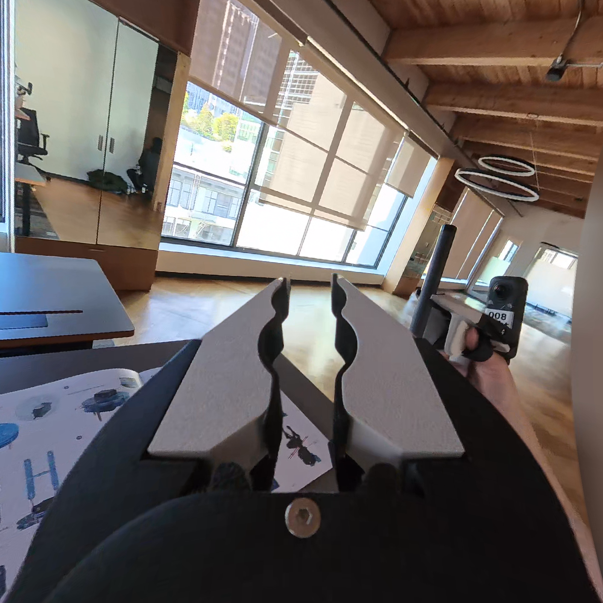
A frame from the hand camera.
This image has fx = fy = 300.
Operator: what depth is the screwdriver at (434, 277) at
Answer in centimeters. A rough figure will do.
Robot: 33 cm.
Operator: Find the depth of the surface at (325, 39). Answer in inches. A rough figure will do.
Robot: 128 in.
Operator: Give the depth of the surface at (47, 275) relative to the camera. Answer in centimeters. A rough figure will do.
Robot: 144 cm.
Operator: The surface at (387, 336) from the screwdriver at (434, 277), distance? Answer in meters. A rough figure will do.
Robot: 0.26 m.
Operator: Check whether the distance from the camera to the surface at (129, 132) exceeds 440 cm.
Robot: No.
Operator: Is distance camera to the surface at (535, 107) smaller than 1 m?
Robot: No.
